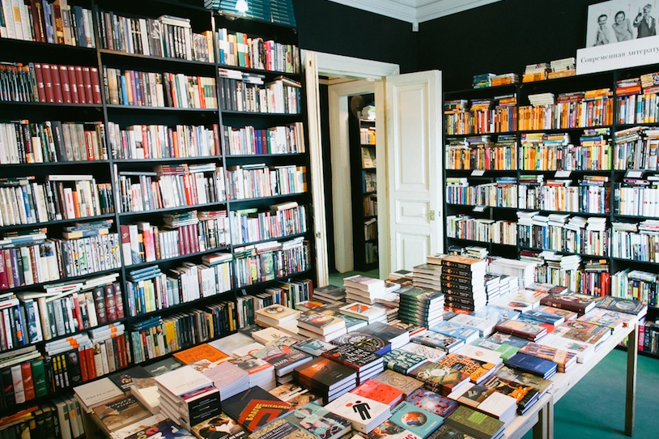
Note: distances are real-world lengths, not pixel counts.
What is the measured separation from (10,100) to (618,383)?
14.8ft

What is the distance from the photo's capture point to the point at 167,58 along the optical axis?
3486mm

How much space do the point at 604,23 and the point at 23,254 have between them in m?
4.86

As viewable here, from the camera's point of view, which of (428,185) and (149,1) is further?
(428,185)

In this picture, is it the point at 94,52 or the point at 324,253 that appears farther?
the point at 324,253

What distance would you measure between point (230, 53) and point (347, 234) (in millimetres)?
3834

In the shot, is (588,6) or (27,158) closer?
(27,158)

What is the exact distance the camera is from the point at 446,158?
16.7 ft

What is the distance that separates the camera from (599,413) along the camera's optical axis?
9.99ft

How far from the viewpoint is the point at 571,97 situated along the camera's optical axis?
13.7ft

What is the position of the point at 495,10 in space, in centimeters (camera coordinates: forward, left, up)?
(490, -175, 219)

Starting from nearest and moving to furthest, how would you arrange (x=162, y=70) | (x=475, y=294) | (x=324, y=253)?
1. (x=475, y=294)
2. (x=162, y=70)
3. (x=324, y=253)

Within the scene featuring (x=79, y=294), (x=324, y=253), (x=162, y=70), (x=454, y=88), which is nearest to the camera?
(x=79, y=294)

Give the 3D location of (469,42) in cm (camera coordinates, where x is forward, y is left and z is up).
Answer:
(517, -155, 196)

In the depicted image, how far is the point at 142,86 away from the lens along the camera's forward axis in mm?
3415

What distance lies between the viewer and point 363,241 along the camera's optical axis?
718 cm

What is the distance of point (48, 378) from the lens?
3.04 meters

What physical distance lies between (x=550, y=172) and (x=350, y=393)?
353cm

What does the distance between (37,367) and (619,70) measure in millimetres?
4807

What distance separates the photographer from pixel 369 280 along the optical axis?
9.32ft

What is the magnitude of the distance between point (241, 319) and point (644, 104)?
12.3 ft

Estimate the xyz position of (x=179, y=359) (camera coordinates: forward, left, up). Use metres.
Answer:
(2.31, 0.72, -0.68)

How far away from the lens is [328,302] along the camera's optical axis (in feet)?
9.53
